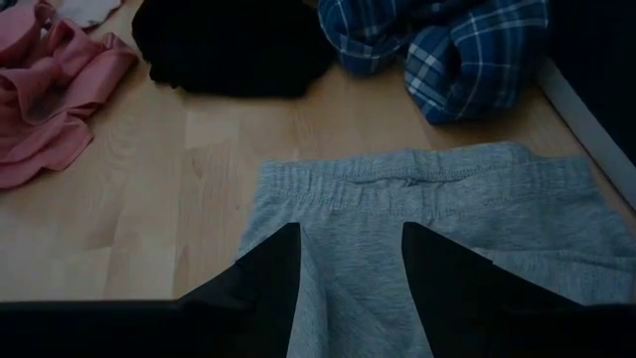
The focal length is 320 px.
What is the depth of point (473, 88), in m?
0.187
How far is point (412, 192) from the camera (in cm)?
19.9
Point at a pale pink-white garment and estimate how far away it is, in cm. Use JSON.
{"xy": [63, 70], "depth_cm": 26.9}
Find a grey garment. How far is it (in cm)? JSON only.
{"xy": [513, 202], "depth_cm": 18.0}
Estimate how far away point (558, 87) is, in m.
0.203
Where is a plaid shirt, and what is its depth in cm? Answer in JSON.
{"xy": [469, 44], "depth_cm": 18.7}
